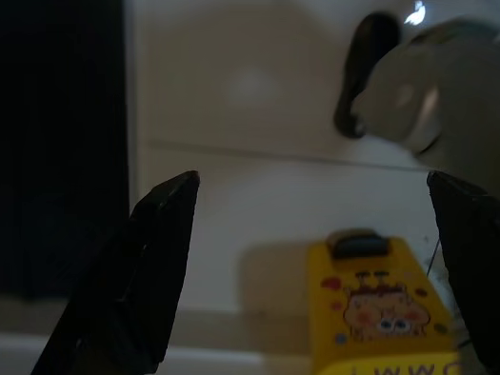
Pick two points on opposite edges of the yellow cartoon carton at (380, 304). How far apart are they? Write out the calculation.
Real size ~ 19.7 cm
Endpoints: (310, 304), (442, 304)
Apparent size = 442 - 310 = 132 px
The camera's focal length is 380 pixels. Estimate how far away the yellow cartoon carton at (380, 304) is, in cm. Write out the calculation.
Depth = focal length * real size / apparent size = 380 * 19.7 / 132 = 56.7 cm
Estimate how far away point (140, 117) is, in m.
0.600
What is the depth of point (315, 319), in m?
0.556
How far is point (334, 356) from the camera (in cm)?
48.1
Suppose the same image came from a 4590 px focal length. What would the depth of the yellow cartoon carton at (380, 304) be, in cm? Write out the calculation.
Depth = focal length * real size / apparent size = 4590 * 19.7 / 132 = 685.0 cm
